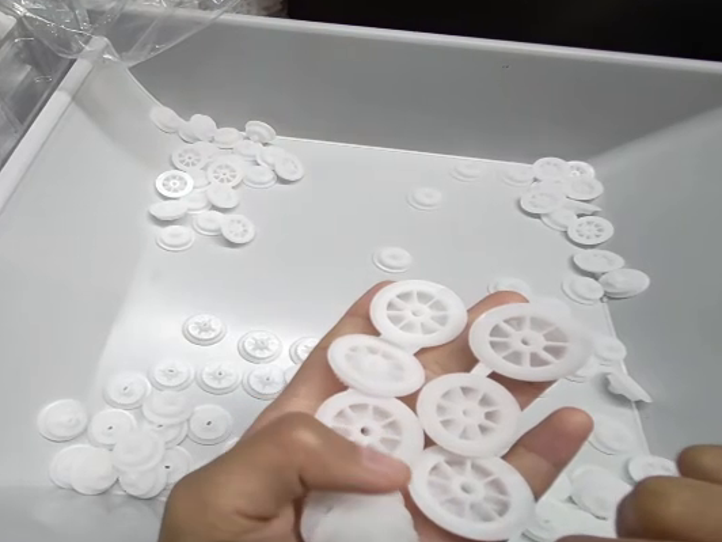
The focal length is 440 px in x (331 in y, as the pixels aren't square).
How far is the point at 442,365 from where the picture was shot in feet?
0.467

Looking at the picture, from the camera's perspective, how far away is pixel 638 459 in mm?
305

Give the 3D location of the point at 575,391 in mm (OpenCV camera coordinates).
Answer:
(121, 99, 318)

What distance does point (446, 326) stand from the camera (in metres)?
0.148

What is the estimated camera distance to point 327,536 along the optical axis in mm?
98

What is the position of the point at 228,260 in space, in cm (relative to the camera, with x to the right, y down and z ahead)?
(-9.2, -1.0, 29.3)

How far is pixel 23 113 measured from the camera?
0.212 metres

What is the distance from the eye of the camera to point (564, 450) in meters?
0.133

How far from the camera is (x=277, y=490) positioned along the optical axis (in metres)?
0.085

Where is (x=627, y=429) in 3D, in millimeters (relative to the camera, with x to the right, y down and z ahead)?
(147, 126, 318)

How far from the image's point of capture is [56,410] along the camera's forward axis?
0.187 m

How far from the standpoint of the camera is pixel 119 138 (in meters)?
0.277
